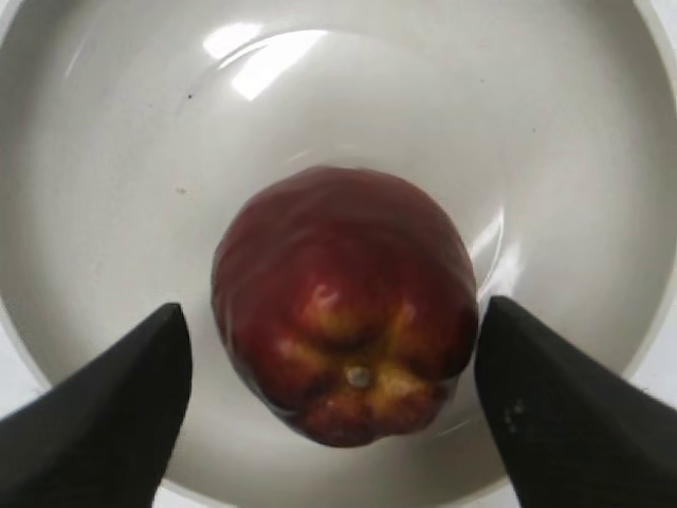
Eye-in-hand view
What's the distance from my viewpoint to the spot at (515, 367)? Give it in meters. Leave out the unit.
Answer: 0.101
Find the plate. Give the pixel, then the depth in meters.
Answer: (128, 191), 0.161 meters
